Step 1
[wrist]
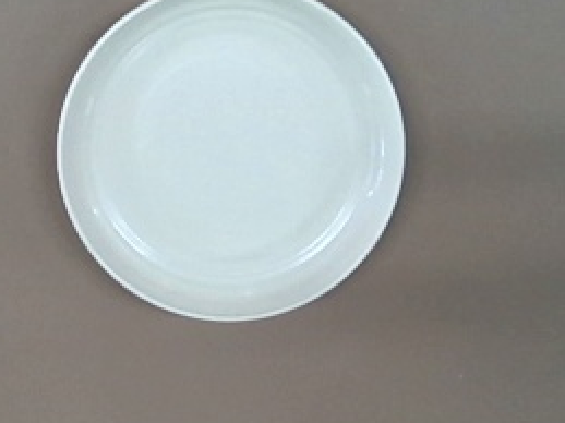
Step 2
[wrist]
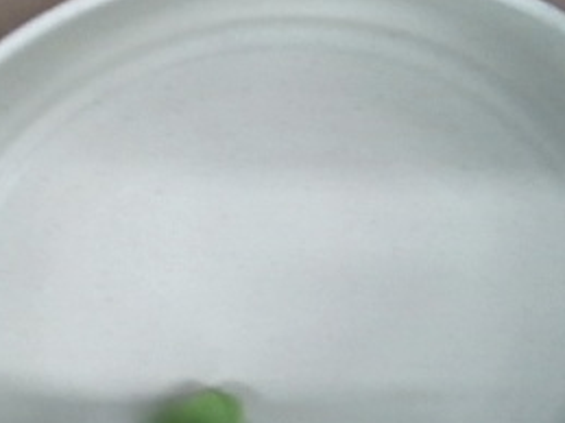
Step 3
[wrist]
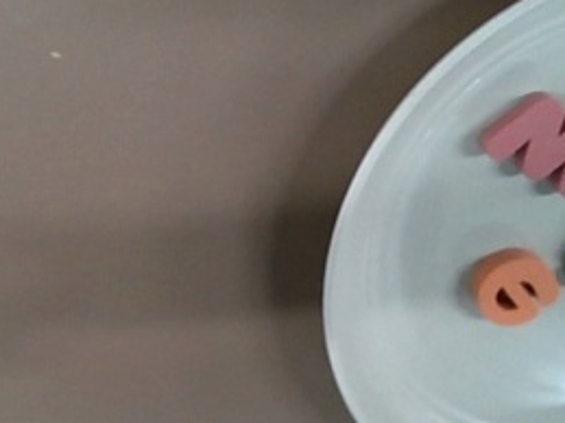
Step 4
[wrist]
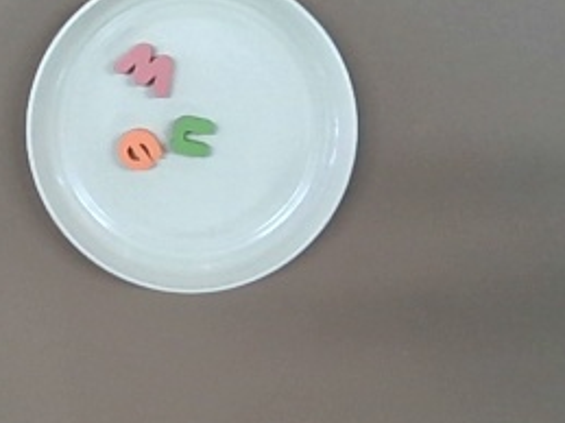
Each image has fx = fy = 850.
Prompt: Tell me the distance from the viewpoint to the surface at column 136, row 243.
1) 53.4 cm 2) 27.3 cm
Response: 1

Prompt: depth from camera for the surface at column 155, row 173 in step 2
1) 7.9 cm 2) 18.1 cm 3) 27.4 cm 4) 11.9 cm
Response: 2

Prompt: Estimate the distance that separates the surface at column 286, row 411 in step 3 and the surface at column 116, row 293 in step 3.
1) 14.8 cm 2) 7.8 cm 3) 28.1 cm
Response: 2

